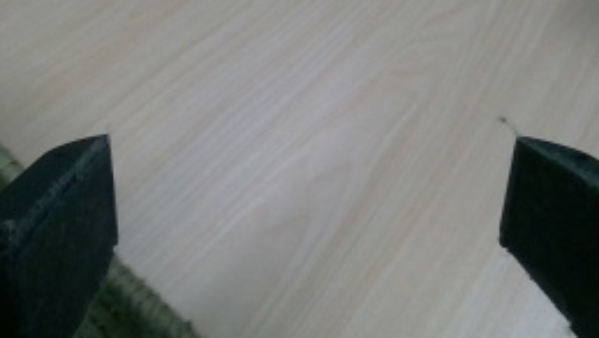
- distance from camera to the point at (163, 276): 251mm
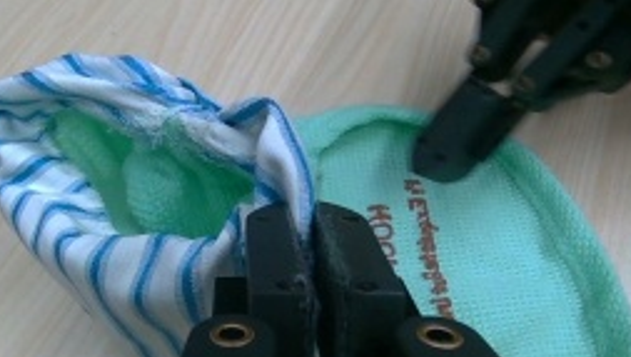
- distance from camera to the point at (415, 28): 302mm
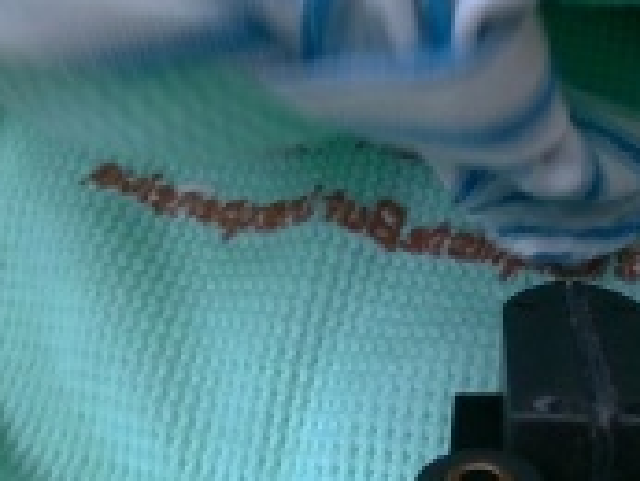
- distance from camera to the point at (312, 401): 96mm
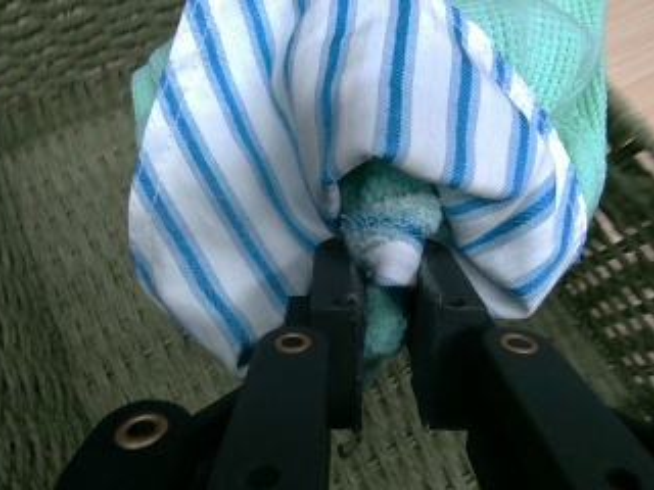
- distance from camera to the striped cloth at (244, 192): 99mm
